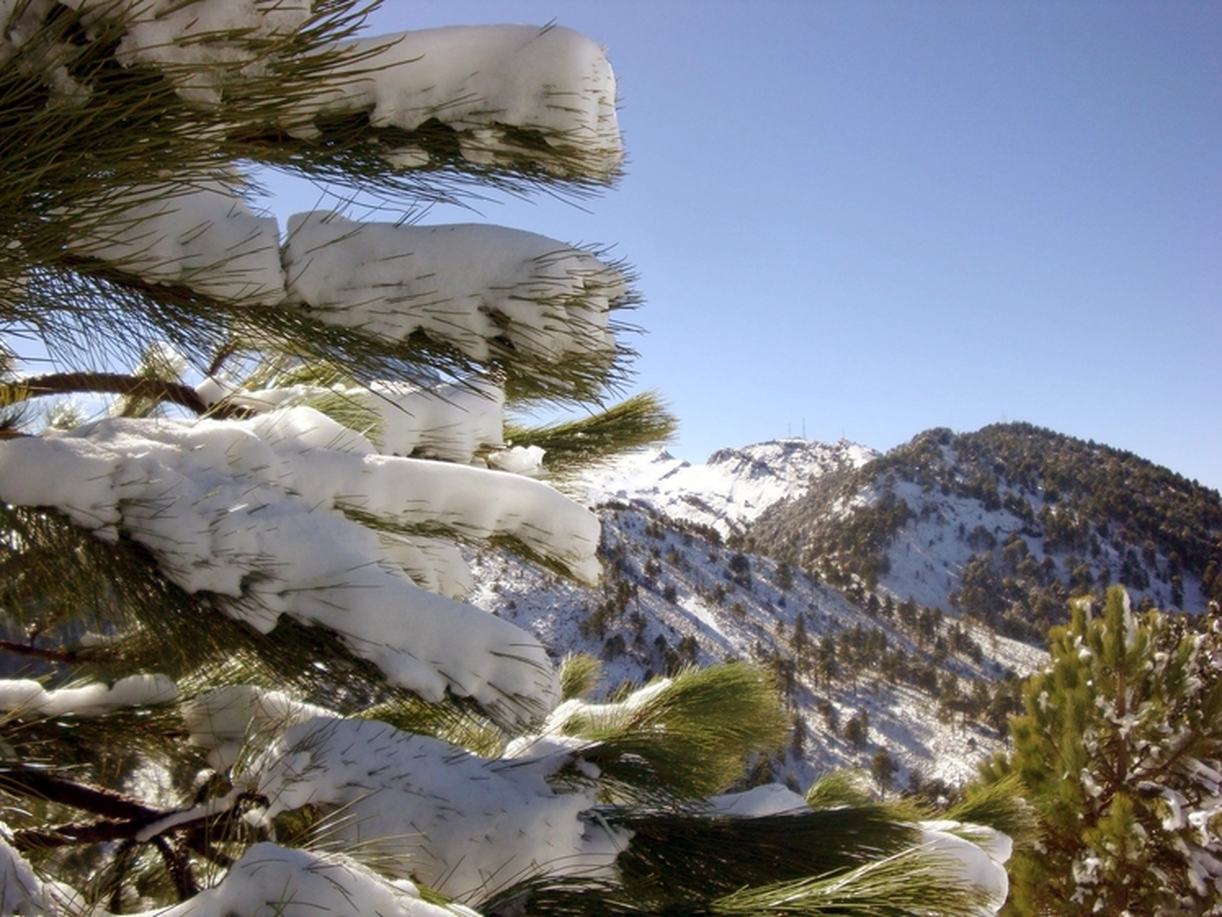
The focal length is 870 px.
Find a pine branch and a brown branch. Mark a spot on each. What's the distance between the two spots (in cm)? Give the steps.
Pine branch: pixel (118, 389), depth ≈ 90.8 cm
Brown branch: pixel (121, 829), depth ≈ 78.7 cm
Difference in the image plane ≈ 41.5 cm
Depth difference = 90.8 − 78.7 = 12.1 cm
Straight-line distance = √(difference in the image plane² + depth difference²) = √(41.5² + 12.1²) = 43.2 cm
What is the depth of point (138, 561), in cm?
61.3
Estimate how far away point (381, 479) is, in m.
0.721
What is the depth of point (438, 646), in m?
0.597
